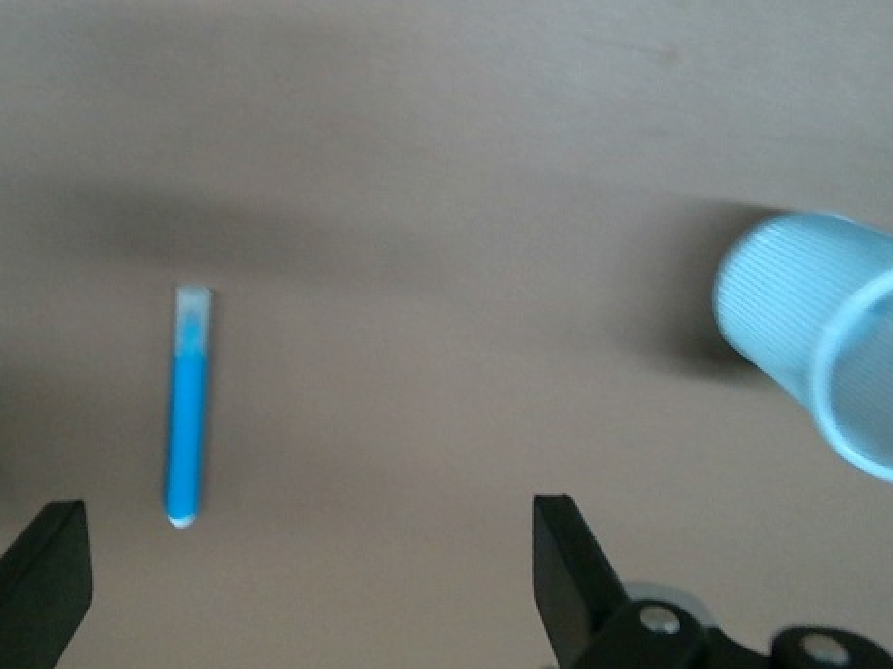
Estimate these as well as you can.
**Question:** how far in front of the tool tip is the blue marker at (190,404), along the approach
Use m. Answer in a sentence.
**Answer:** Along the gripper's pointing direction, the blue marker at (190,404) lies ahead of the fingertips by 0.213 m.

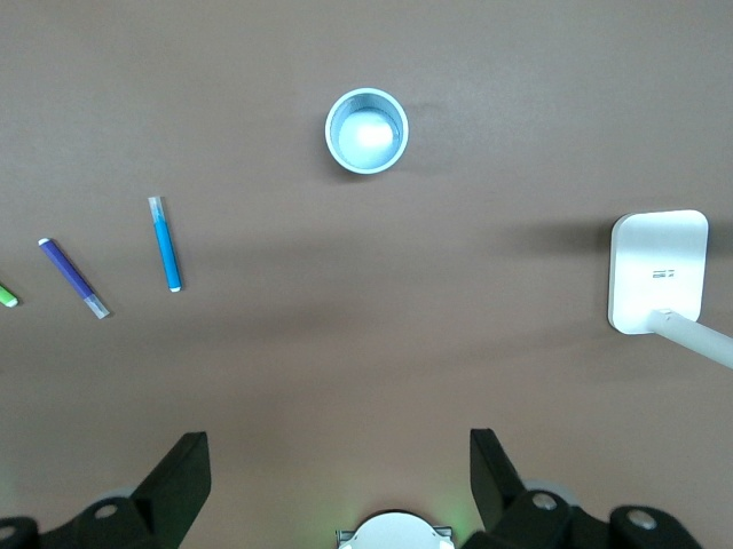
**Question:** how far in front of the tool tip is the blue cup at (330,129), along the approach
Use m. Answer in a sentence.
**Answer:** Along the gripper's pointing direction, the blue cup at (330,129) lies ahead of the fingertips by 0.344 m.

